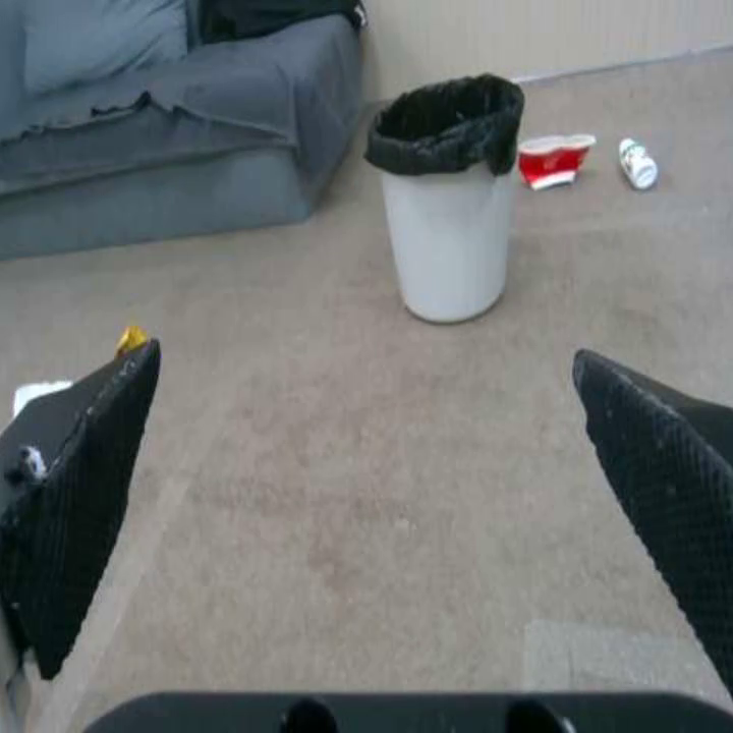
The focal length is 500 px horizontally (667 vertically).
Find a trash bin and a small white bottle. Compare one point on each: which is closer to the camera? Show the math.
Trash bin: at (443, 144), depth ≈ 73.4 cm
Small white bottle: at (640, 169), depth ≈ 102.3 cm
Depths: 73.4 < 102.3
Closer: trash bin
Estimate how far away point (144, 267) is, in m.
1.380
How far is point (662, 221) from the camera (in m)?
0.941
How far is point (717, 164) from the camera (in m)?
1.027
